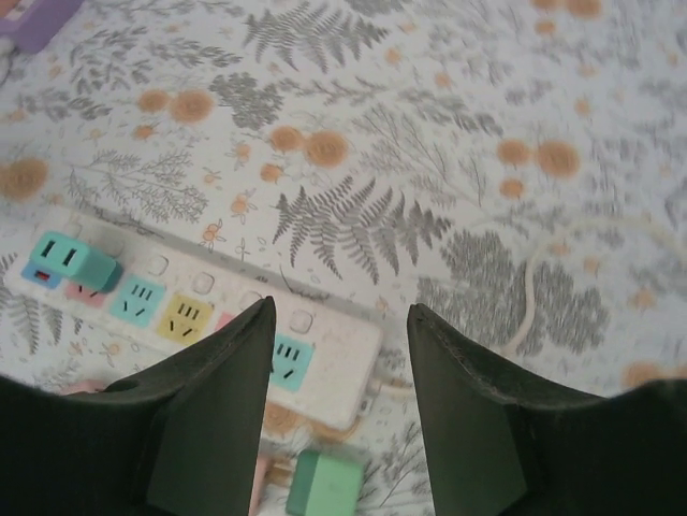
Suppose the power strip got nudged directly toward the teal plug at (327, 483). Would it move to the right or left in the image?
right
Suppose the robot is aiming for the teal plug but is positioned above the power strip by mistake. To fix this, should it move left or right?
right
